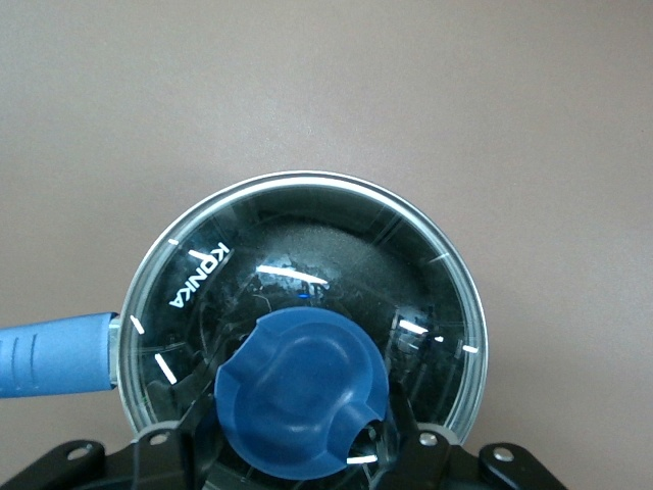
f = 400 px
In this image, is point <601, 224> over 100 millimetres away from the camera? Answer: yep
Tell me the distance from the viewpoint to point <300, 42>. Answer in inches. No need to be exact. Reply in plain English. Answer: In camera coordinates, point <300, 42> has a depth of 11 inches.
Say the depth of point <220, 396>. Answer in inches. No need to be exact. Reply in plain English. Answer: The range from the camera to point <220, 396> is 5 inches.
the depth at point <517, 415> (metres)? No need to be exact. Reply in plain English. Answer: From the viewpoint of this photo, point <517, 415> is 0.28 metres away.
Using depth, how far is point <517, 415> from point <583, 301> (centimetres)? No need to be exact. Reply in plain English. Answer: A string stretched from point <517, 415> to point <583, 301> would measure 9 centimetres.
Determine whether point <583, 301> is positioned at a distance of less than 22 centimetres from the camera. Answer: nope
